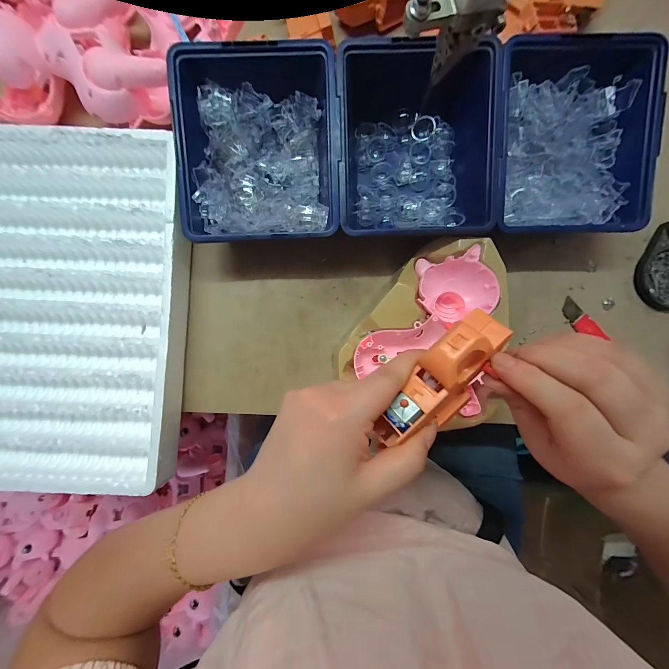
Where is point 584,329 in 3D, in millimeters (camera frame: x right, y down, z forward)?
(272, -6, 317)

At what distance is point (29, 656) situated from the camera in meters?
0.18

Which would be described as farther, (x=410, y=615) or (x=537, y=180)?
(x=537, y=180)

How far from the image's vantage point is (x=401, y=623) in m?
0.17

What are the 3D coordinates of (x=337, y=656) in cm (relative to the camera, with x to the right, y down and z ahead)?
(0.2, 16.8, 15.2)

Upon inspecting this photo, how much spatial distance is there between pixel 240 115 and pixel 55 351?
305mm

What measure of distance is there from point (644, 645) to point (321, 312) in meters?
0.71

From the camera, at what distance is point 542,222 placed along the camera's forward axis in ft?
0.96

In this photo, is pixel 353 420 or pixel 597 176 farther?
pixel 597 176

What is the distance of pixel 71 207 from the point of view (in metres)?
0.29

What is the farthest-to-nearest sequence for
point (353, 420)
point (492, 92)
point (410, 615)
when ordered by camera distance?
point (492, 92) → point (410, 615) → point (353, 420)

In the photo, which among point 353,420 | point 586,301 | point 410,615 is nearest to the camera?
point 353,420

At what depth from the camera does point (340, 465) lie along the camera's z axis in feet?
0.46

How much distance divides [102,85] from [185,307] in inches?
8.24

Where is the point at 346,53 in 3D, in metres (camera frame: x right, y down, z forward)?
(0.010, -0.242, 0.252)

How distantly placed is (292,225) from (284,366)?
0.15 m

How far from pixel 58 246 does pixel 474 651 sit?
0.46 meters

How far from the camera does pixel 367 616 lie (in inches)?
6.82

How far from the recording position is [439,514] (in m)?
0.30

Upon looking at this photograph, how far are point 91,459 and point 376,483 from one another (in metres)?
0.32

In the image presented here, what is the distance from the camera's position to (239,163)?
0.974 ft

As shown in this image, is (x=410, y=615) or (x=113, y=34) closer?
(x=410, y=615)

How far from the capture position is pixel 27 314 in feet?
1.00
